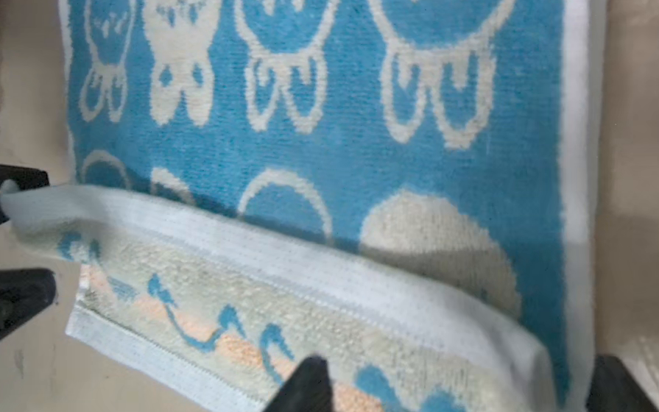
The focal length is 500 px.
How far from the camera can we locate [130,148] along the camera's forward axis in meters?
0.236

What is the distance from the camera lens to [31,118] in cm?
34.2

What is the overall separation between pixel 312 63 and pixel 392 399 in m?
0.091

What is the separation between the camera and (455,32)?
11.7cm

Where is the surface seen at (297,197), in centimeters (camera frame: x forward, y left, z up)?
(16.6, 0.8, 0.3)

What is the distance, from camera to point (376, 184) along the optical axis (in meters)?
0.142

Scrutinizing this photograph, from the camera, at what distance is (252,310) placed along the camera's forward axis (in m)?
0.174

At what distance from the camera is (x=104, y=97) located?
25.0 centimetres

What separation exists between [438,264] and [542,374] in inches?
1.46

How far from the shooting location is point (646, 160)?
0.096 metres

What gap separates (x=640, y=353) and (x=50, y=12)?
1.081ft

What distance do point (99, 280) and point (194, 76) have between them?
0.115 m

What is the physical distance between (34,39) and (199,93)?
0.187 m

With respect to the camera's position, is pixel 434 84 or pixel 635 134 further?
pixel 434 84

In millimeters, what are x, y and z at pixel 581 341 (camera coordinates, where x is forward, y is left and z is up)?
(111, -58, -29)

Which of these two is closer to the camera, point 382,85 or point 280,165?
point 382,85

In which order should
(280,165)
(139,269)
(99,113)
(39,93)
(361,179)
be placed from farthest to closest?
(39,93), (99,113), (139,269), (280,165), (361,179)

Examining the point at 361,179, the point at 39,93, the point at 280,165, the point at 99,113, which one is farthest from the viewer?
the point at 39,93

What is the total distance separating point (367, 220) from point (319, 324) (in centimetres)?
3.0

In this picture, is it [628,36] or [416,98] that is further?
[416,98]

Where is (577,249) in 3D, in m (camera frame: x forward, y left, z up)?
(0.107, -0.056, -0.010)

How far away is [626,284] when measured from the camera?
0.342 feet

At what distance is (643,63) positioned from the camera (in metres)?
0.093
